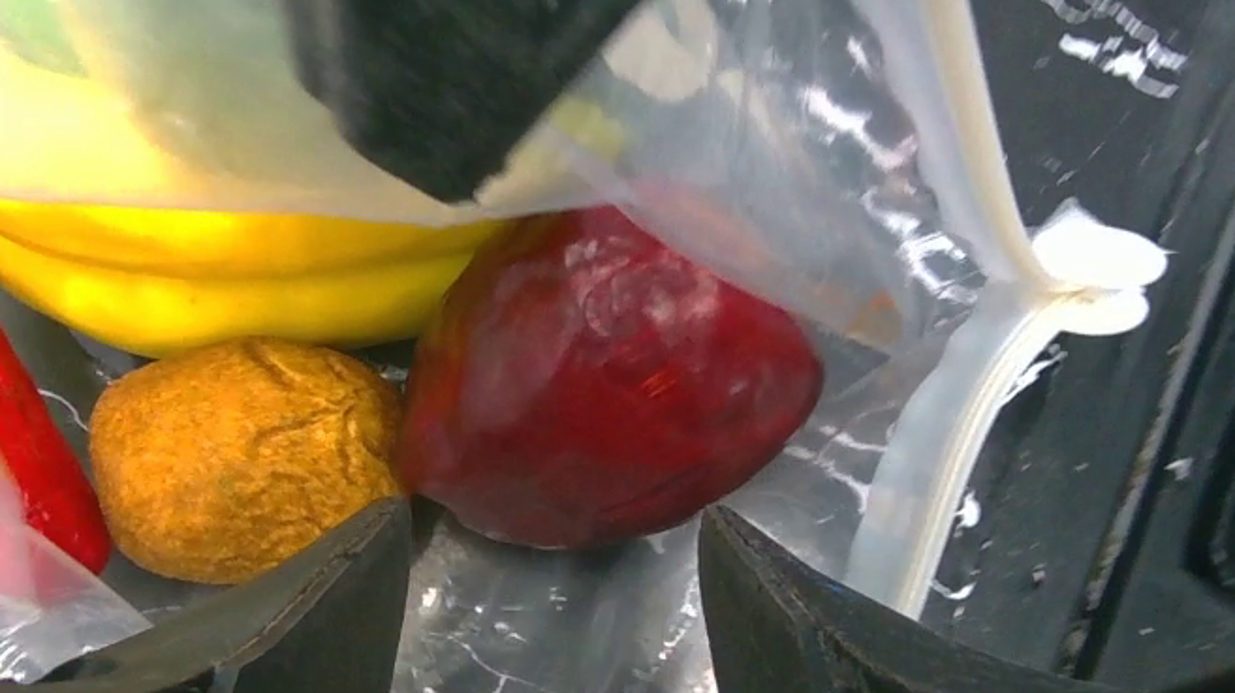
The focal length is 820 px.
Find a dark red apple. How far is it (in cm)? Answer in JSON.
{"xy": [615, 385], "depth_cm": 13.1}
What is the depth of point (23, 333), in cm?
20.3
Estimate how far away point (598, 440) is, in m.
0.14
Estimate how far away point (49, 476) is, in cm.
16.0
